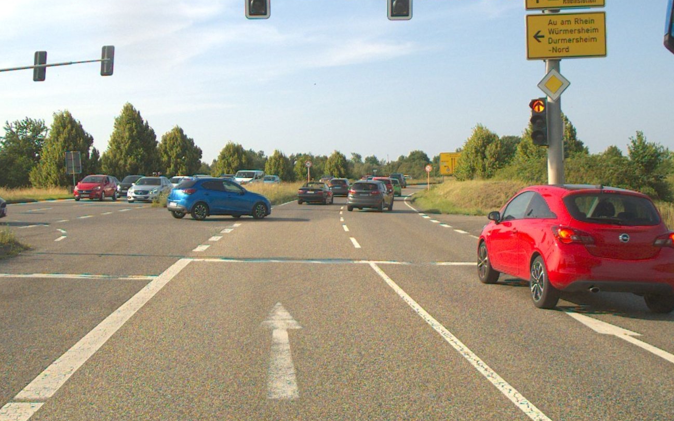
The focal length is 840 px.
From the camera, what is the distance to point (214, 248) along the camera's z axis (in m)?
18.2

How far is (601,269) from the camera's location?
32.8 feet

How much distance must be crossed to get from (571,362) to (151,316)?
4.51 m

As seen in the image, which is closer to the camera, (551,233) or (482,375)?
(482,375)

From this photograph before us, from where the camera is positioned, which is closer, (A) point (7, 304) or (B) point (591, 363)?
(B) point (591, 363)

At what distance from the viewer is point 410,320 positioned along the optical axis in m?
9.40

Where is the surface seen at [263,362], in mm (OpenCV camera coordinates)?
(-626, 1217, 7083)

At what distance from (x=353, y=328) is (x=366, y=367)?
177 cm

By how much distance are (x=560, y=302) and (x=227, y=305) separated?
160 inches

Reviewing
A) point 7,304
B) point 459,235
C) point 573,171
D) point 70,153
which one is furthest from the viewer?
point 70,153

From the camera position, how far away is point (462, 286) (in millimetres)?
12741

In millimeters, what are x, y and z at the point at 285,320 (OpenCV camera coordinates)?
(-574, 1153, 9273)

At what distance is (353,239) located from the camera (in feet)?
70.2

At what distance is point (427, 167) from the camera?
77.0 m

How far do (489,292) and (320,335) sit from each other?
4.39m

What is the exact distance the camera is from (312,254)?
1709 centimetres

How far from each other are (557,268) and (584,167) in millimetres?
34770

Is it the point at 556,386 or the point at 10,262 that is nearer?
the point at 556,386

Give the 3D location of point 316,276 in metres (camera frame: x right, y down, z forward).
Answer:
(-0.33, 1.00, 13.30)

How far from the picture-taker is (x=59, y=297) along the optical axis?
10666 mm

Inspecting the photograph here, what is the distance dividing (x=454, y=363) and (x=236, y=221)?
73.5 feet

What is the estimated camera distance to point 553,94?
71.1 ft

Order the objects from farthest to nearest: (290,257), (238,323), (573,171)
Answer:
(573,171)
(290,257)
(238,323)
